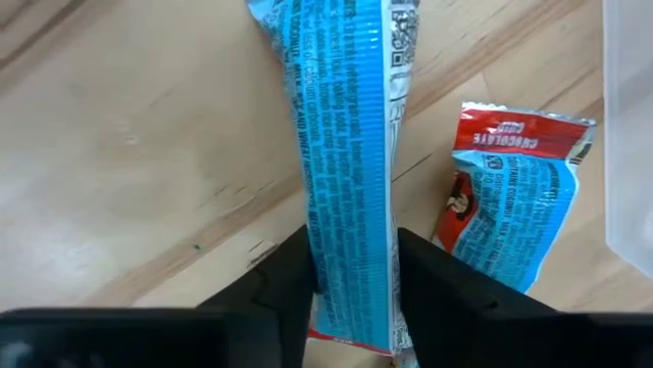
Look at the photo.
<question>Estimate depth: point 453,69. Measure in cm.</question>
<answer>9.2 cm</answer>
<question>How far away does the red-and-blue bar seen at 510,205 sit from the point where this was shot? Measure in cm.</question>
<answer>8.3 cm</answer>
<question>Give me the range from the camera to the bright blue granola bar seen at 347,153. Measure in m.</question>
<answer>0.069 m</answer>
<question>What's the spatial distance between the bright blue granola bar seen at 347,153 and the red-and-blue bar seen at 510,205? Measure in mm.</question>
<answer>46 mm</answer>
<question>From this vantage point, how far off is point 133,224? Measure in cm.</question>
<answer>9.1 cm</answer>
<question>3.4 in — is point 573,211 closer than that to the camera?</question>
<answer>no</answer>
